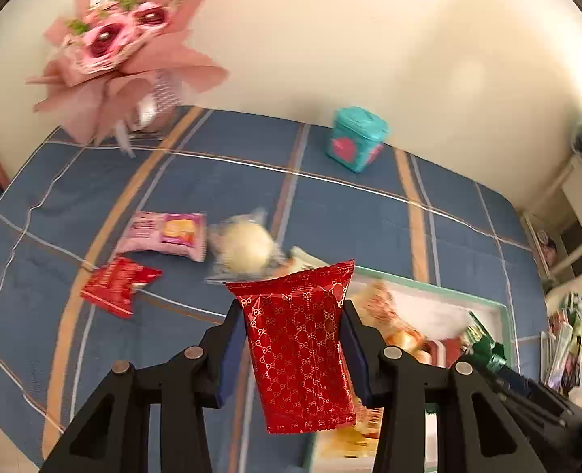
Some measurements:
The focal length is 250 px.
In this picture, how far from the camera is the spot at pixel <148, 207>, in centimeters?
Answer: 29.3
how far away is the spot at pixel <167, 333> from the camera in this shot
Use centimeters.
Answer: 21.9
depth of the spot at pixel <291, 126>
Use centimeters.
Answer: 44.5
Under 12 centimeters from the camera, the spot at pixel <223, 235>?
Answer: No
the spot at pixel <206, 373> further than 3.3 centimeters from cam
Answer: Yes
